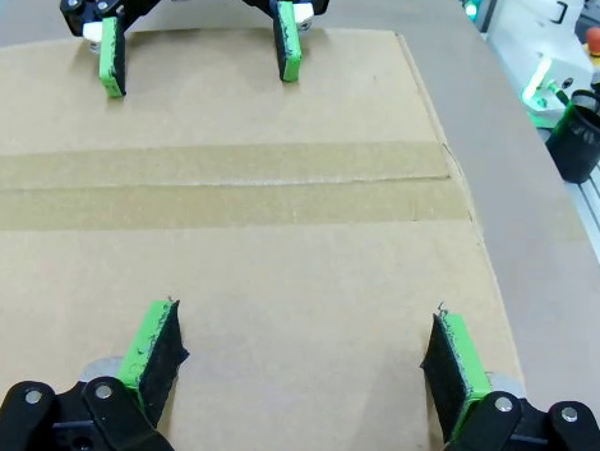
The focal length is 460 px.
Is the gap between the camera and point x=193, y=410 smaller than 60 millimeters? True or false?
False.
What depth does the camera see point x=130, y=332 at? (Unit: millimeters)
About 149 millimeters.
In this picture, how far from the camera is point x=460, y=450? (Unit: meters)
About 0.080 meters.
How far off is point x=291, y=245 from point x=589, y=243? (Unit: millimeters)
About 274 millimeters.
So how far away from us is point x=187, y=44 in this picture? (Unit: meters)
About 0.250 meters.
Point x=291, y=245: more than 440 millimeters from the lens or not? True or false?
False.
